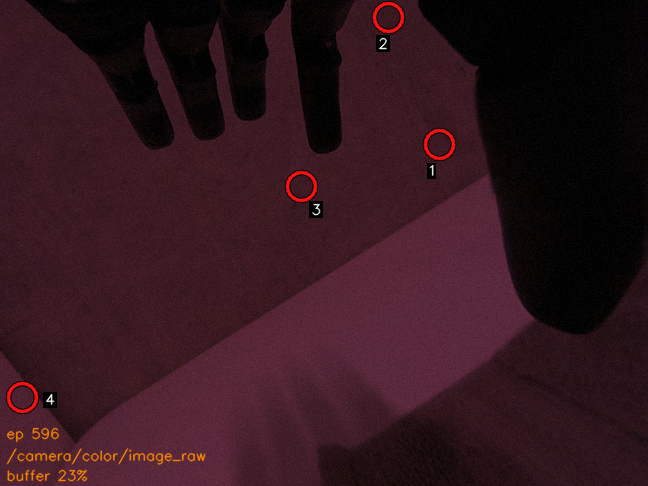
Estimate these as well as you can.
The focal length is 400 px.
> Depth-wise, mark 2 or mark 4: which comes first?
mark 4
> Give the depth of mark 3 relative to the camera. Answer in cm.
roughly 50.6cm
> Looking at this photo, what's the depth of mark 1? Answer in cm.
roughly 56.0cm
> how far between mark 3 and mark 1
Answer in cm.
roughly 21.0cm
